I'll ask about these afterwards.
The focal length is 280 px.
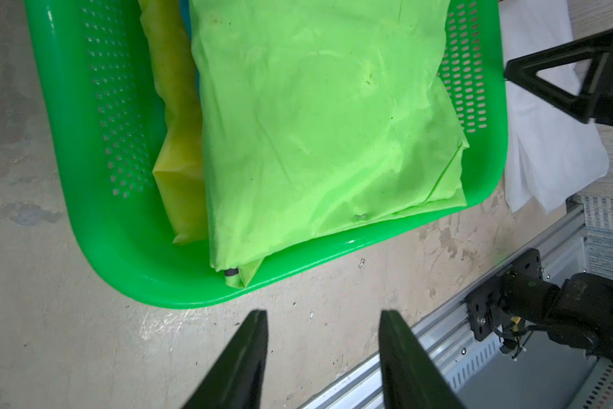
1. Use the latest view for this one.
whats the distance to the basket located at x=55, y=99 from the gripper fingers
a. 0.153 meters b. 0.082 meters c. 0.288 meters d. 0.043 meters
a.
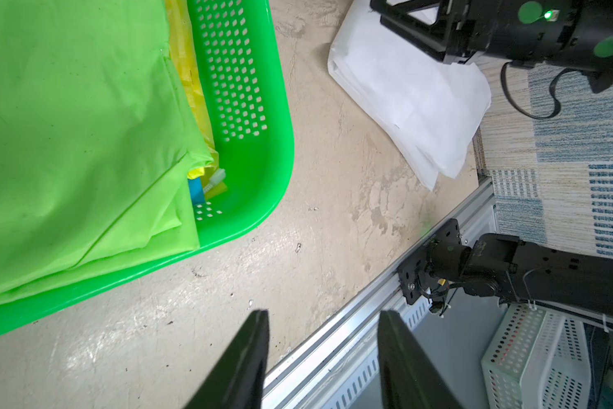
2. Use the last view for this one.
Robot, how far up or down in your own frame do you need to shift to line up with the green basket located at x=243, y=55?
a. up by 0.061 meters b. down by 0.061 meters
a.
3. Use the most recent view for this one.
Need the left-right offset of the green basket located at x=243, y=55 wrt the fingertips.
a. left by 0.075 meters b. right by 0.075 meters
a.
